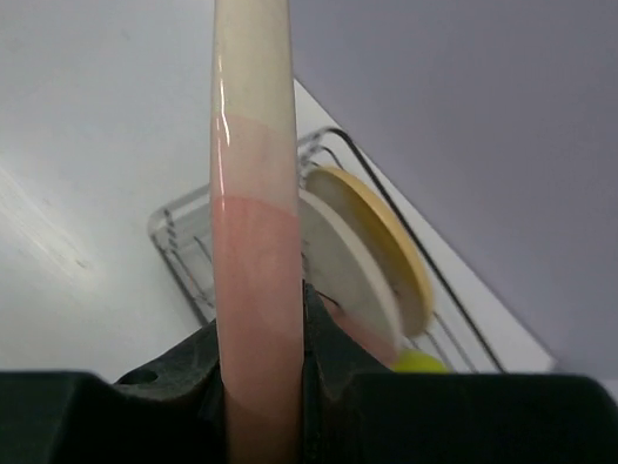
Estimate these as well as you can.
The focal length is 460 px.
measured depth of the spot at (111, 229)	50.7 centimeters
sensor-to-spot at (353, 42) distance	56.2 centimeters
the spot at (40, 212) depth	48.3 centimeters
